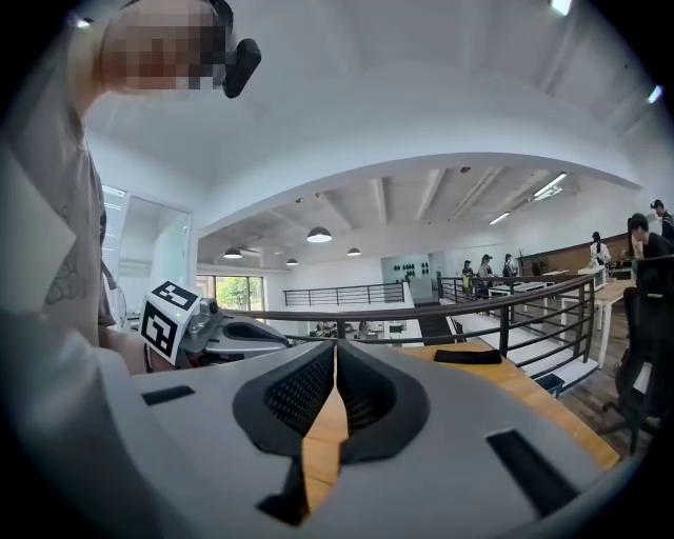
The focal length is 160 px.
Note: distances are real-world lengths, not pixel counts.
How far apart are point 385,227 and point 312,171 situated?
5693mm

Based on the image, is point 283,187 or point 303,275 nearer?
point 283,187

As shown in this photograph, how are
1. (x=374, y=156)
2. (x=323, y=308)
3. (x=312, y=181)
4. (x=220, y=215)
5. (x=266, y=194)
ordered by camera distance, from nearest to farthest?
(x=374, y=156) → (x=312, y=181) → (x=266, y=194) → (x=220, y=215) → (x=323, y=308)

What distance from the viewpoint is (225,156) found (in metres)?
1.981

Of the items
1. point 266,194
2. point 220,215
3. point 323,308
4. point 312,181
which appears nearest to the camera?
point 312,181

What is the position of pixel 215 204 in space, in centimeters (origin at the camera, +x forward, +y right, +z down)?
(189.3, -178.4, -88.2)

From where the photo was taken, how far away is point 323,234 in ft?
10.106

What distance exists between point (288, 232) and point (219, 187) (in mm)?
4247

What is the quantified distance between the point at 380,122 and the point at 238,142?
2.181m

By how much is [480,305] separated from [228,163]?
345.2cm

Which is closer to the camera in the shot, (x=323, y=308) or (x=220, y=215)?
(x=220, y=215)

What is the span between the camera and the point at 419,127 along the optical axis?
41.73 inches

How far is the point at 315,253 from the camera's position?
7.320 m

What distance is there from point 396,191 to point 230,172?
13.862 feet

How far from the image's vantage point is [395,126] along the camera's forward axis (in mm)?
1132

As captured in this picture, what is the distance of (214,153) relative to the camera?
2.022 meters

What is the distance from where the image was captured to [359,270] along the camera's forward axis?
6.816m

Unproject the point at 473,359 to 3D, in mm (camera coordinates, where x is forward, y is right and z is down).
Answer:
(607, 704, 491)

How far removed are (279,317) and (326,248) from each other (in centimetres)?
590.3

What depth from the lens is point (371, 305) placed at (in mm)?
6569

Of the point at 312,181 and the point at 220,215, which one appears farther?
the point at 220,215

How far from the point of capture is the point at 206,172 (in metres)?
1.977

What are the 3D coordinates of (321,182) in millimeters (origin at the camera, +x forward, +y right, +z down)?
(1376, -153, -770)
